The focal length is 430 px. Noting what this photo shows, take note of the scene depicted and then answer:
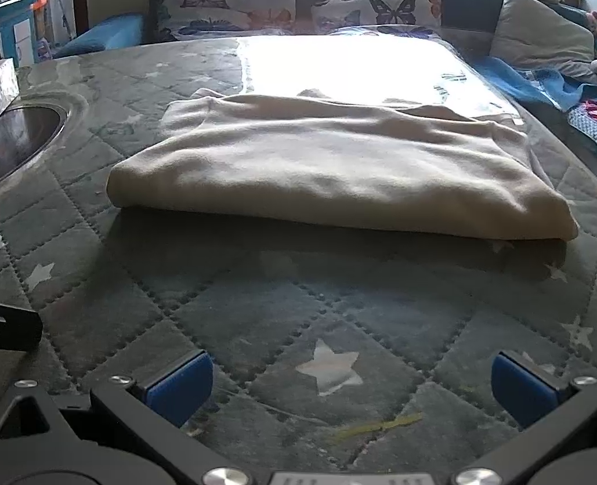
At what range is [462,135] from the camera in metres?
0.280

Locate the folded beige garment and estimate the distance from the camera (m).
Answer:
(335, 164), 0.245 m

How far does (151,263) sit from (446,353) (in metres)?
0.147

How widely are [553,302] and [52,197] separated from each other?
31.3 centimetres

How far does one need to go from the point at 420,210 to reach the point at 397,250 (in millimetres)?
25

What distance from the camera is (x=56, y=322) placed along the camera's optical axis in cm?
17.8

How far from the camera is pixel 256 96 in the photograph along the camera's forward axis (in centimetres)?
31.5

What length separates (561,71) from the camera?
5.296ft

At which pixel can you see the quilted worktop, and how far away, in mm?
(294, 306), 188 mm

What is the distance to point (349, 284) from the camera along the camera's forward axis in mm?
198

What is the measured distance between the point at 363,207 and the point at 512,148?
13.1cm

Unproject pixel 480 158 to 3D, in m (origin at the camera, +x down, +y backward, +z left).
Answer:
(-0.053, -0.247, -0.112)

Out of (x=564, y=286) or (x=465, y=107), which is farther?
(x=465, y=107)

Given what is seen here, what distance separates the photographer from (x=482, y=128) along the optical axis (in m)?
0.285

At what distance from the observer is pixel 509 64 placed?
5.631ft

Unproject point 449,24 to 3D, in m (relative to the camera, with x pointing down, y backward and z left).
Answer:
(-1.063, -1.790, -0.695)

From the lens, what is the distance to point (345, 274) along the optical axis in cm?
20.3

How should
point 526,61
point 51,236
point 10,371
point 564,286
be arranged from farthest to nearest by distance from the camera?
1. point 526,61
2. point 51,236
3. point 564,286
4. point 10,371

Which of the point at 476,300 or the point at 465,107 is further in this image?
the point at 465,107
